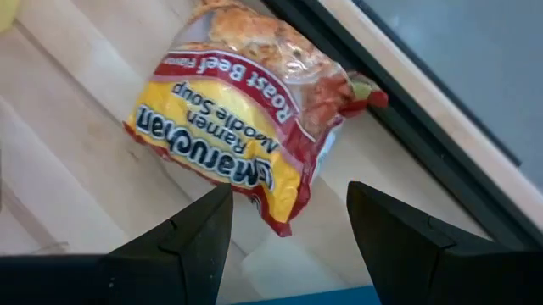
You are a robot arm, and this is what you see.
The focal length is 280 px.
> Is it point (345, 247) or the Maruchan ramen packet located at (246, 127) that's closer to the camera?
That would be the Maruchan ramen packet located at (246, 127).
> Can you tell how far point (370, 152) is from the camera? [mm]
Roughly 192 mm.
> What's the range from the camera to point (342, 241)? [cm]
Around 19.6 cm.
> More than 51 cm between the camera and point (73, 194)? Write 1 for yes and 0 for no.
0
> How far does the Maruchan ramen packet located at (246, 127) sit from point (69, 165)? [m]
Close to 0.150 m.
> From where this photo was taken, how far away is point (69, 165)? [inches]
It's roughly 8.0 in from the lens.
